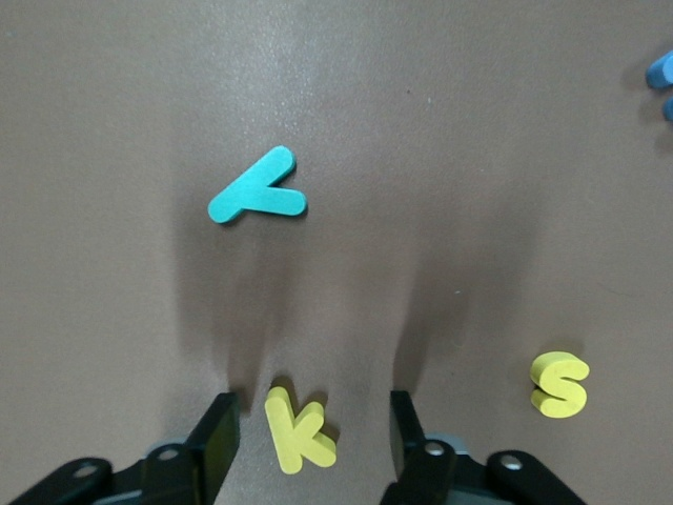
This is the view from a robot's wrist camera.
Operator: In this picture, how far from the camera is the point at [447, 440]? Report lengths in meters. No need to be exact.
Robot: Approximately 0.17 meters.
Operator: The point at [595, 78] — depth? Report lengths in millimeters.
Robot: It's 145 millimeters away.
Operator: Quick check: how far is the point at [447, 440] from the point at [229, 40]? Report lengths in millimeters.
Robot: Approximately 172 millimeters.
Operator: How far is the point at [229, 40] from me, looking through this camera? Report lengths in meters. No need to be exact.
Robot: Close to 0.14 meters.
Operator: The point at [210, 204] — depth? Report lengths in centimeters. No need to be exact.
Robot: That's 14 centimeters.
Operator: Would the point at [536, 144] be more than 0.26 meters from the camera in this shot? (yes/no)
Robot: No.
